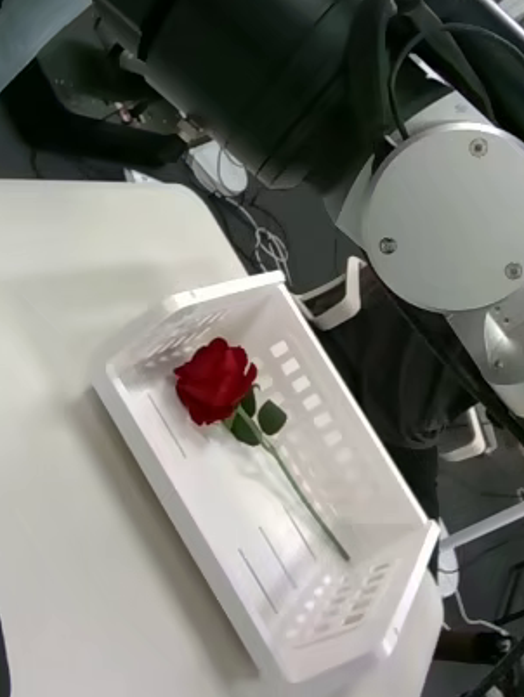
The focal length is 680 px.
Q: Find the distance between the surface at (212, 574) and the camera. (in cm)
A: 61.7 cm
Q: Find the distance between the surface at (276, 260) and the camera. (in cm)
A: 299.6 cm
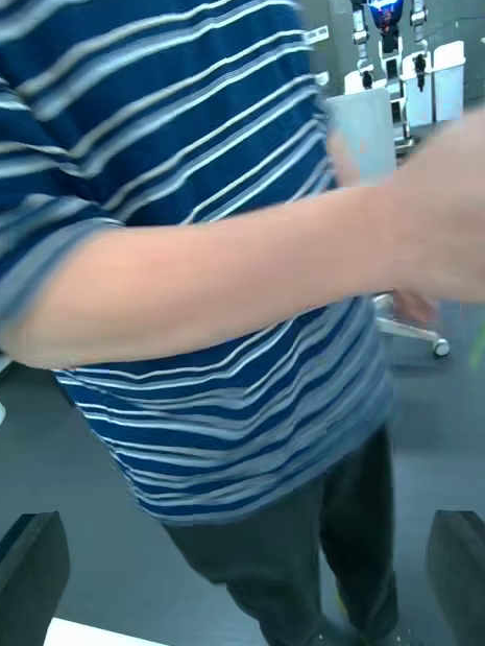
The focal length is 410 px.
Q: Find the distance between the surface at (187, 411) and the camera. (in cm)
A: 33.5 cm
Q: Find the distance between the surface at (148, 400) and the camera. (in cm)
A: 32.3 cm
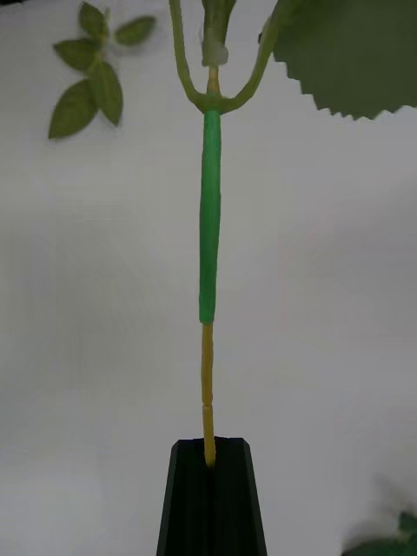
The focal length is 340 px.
Q: Find the distance between the surface at (129, 406) and the camera. (in cm)
A: 42.9 cm
Q: Find the distance between the surface at (268, 155) and the camera. (in cm)
A: 35.4 cm
